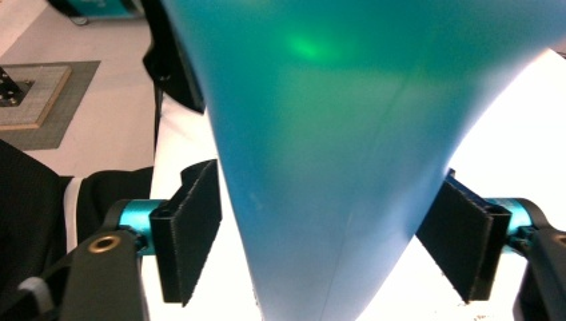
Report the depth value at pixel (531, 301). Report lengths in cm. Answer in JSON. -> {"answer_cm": 6.5}
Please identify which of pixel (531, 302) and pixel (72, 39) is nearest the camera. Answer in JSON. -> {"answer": "pixel (531, 302)"}
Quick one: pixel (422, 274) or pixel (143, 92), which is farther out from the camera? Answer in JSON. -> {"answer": "pixel (143, 92)"}
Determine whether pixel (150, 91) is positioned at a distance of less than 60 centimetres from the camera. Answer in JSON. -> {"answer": false}
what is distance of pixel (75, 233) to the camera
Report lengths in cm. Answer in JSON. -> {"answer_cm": 31.5}
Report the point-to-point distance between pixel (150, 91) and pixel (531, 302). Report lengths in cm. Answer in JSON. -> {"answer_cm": 152.9}
